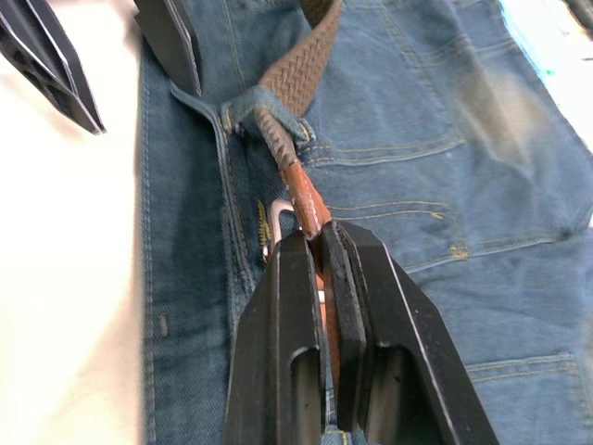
- In this image, which is closer: the spot at pixel x=514, y=402 or the buckle at x=277, y=222? Answer in a sentence.
- I'd say the buckle at x=277, y=222.
- Quick one: depth of the spot at pixel x=452, y=178? [millimeters] Tell me briefly.
- 285 millimeters.
- Relative to the camera, is the spot at pixel x=399, y=82 farther off than the spot at pixel x=379, y=311? Answer yes or no.
- yes
